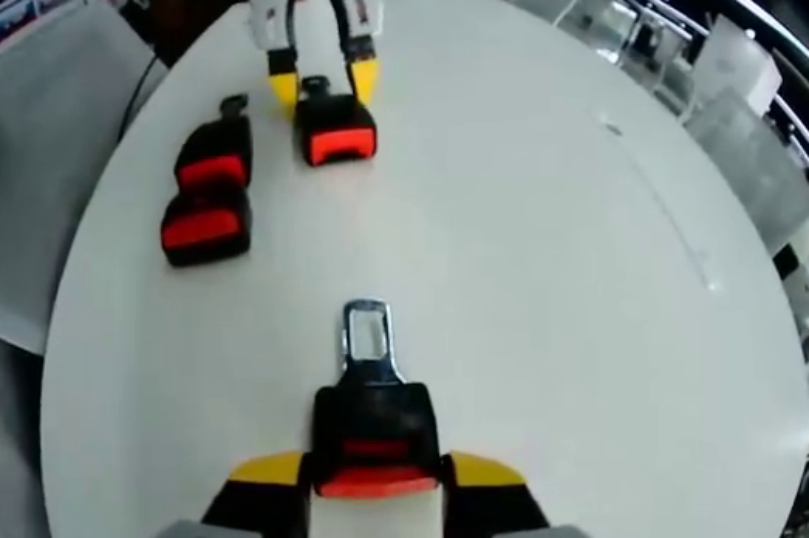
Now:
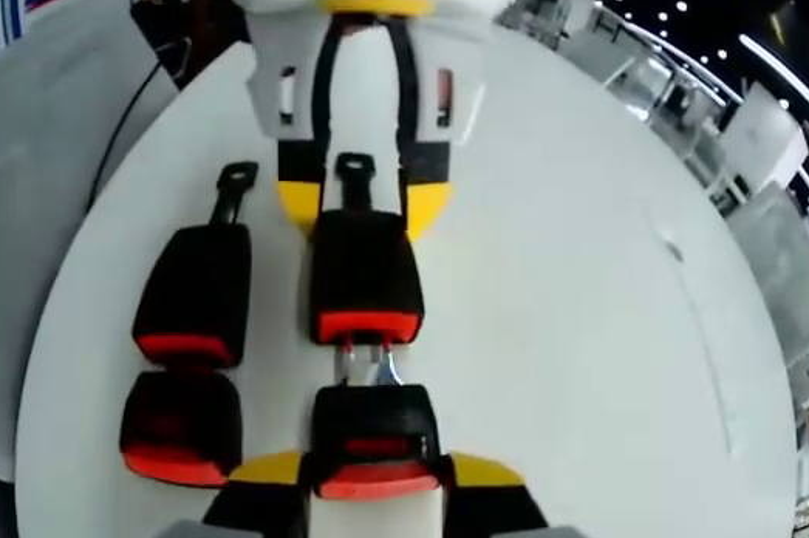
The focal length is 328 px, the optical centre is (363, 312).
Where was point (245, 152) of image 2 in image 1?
[236, 90]
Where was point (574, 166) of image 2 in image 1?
[506, 72]
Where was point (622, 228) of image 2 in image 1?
[553, 108]
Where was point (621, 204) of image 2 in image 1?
[552, 96]
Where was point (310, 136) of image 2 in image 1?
[287, 46]
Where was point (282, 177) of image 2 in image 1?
[272, 72]
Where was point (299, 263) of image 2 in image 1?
[287, 136]
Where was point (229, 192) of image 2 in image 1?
[230, 110]
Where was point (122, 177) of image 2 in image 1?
[139, 124]
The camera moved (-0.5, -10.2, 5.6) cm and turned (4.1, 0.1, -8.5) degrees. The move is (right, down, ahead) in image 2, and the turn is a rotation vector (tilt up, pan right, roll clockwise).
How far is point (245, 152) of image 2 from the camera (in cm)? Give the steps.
In image 1: (236, 90)
Lens distortion: too large to triangulate
Depth ≈ 22.7 cm
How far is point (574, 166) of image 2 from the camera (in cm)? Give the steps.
In image 1: (506, 72)
Lens distortion: too large to triangulate
Depth ≈ 29.2 cm
